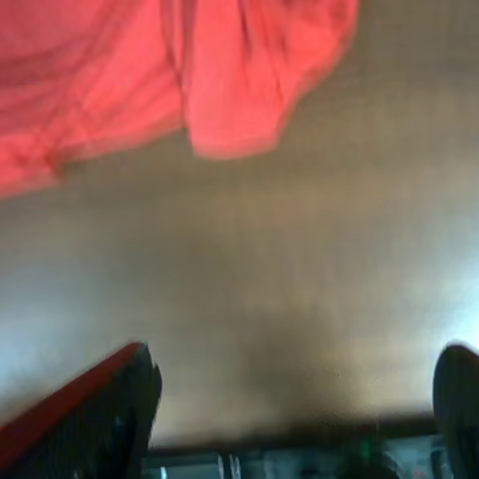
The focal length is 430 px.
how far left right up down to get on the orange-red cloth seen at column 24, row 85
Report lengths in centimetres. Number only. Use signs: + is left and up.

(24.7, 3.6)

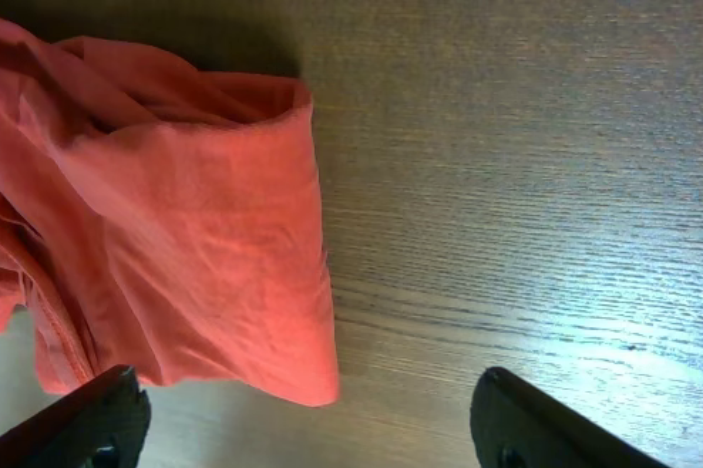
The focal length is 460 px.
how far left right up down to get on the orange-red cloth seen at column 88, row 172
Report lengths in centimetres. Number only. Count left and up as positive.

(8.7, 2.5)

